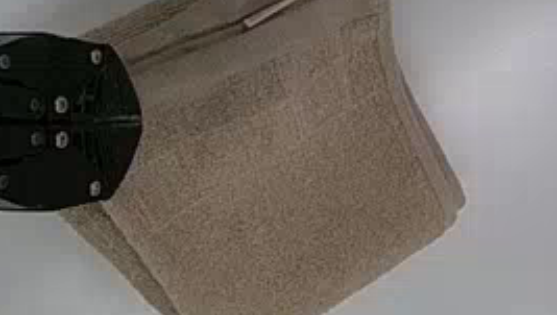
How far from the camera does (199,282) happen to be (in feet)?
0.807

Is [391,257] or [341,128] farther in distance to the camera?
[391,257]

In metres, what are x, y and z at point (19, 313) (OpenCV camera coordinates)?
(-0.143, 0.086, 0.262)

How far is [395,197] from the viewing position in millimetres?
268

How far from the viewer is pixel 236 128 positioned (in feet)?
0.738

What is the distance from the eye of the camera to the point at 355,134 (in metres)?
0.251

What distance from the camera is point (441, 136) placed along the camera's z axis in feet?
1.030

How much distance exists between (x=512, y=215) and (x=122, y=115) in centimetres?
32.0

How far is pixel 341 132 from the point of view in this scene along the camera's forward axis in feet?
0.813

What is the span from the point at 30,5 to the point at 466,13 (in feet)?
0.822

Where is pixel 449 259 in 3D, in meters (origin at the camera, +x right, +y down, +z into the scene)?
(0.136, 0.080, 0.362)

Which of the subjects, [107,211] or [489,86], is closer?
[107,211]

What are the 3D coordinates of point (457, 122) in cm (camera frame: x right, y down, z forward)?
(12.6, -2.5, 31.4)

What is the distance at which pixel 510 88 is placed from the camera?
0.319 m

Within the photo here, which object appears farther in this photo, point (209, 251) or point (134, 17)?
point (209, 251)

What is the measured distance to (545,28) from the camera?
310 mm

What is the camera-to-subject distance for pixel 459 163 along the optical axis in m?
0.329

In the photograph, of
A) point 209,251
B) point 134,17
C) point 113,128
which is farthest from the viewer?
point 209,251

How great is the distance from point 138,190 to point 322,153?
0.097 meters

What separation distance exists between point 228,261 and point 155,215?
0.048m

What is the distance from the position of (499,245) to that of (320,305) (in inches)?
7.49

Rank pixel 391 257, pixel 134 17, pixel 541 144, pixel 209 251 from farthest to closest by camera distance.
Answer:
pixel 541 144 → pixel 391 257 → pixel 209 251 → pixel 134 17

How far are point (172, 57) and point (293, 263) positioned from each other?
0.132m
